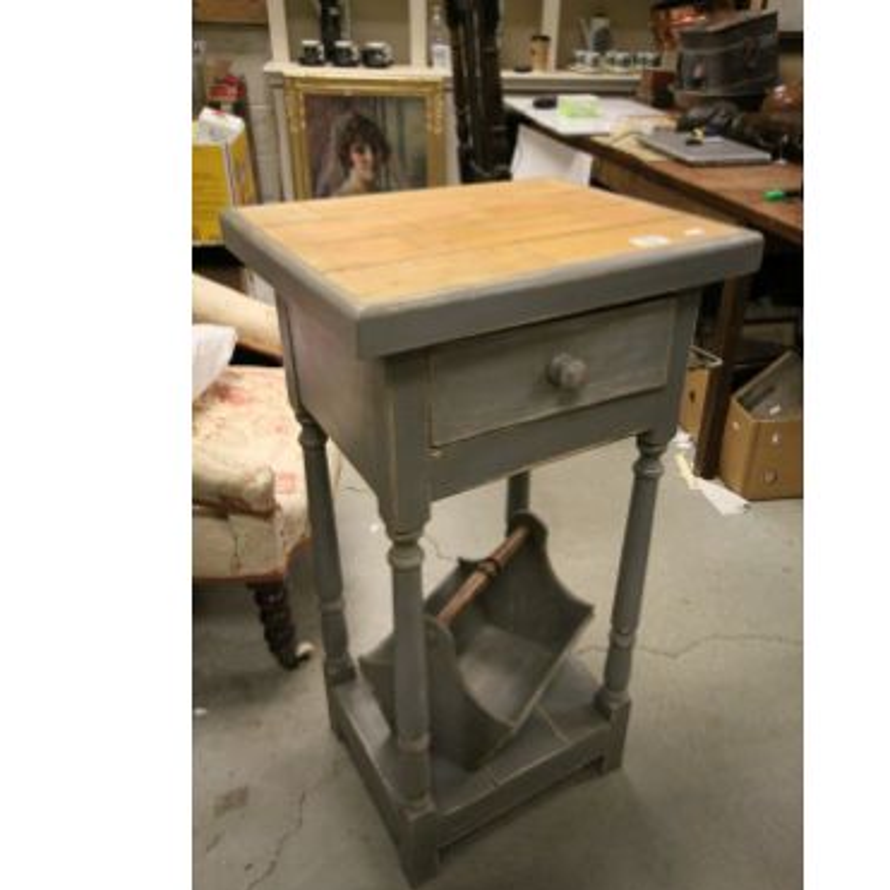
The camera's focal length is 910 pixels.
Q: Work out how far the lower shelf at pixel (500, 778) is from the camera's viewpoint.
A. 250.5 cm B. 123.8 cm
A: B.
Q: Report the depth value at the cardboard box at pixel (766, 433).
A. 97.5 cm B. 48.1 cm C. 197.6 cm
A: C.
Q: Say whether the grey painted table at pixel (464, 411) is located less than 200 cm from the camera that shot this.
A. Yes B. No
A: A.
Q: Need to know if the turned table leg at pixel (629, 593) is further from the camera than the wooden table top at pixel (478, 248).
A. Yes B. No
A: A.
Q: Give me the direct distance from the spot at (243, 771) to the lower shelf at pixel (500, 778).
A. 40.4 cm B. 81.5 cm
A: A.
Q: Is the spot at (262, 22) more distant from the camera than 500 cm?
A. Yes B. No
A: B.
